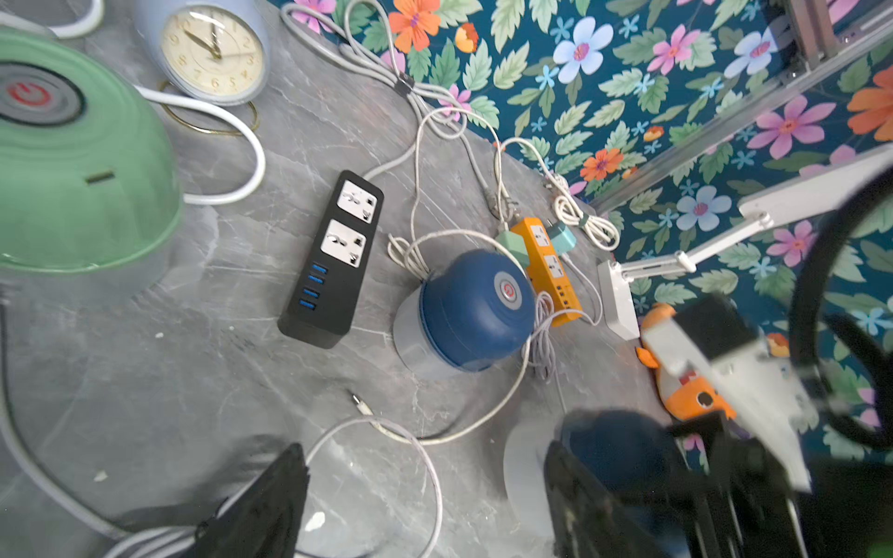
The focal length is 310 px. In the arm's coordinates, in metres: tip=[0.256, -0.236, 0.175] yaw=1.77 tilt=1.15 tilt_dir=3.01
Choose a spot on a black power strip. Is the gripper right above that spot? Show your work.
Black power strip: pixel (317, 316)
Spot straight below the gripper: (290, 479)
Error right in the picture ≈ -0.011 m, after correcting for the viewing angle (in raw pixels, the point is right of the landing spot)
Error up in the picture ≈ 0.096 m
Picture right, in the arm's axes = (cos(yaw), sin(yaw)) = (cos(1.77), sin(1.77)) = (-0.198, 0.980)
Picture up, in the arm's axes = (-sin(yaw), cos(yaw)) = (-0.980, -0.198)
Move = error right · picture right + error up · picture up = -0.011 · (-0.198, 0.980) + 0.096 · (-0.980, -0.198) = (-0.092, -0.030) m
Target = tip + move = (0.256, -0.236) + (-0.092, -0.030) = (0.164, -0.266) m
Length of the move = √((-0.092)² + (-0.030)²) = 0.097 m
Lined up (within 0.02 m)? 0.097 ≥ 0.02, so no
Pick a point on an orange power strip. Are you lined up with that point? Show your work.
Orange power strip: pixel (547, 274)
Spot straight below the gripper: (290, 479)
Error right in the picture ≈ 0.293 m
Error up in the picture ≈ 0.244 m
Picture right, in the arm's axes = (cos(yaw), sin(yaw)) = (cos(1.77), sin(1.77)) = (-0.198, 0.980)
Picture up, in the arm's axes = (-sin(yaw), cos(yaw)) = (-0.980, -0.198)
Move = error right · picture right + error up · picture up = 0.293 · (-0.198, 0.980) + 0.244 · (-0.980, -0.198) = (-0.297, 0.239) m
Target = tip + move = (0.256, -0.236) + (-0.297, 0.239) = (-0.041, 0.003) m
Length of the move = √((-0.297)² + 0.239²) = 0.381 m
Lined up (within 0.02 m)? 0.381 ≥ 0.02, so no
